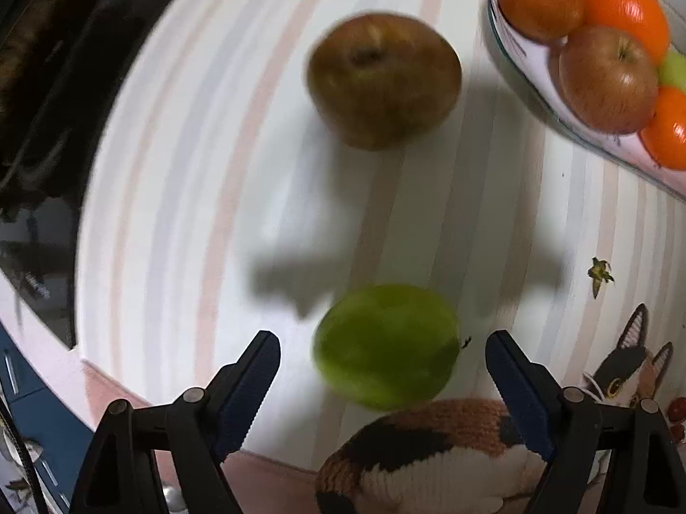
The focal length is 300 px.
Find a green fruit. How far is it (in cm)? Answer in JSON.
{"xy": [385, 345], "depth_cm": 10.1}
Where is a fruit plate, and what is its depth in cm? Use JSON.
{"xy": [528, 56], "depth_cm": 12.7}
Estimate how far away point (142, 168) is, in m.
0.140
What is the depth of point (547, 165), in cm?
14.5
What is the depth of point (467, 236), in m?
0.144
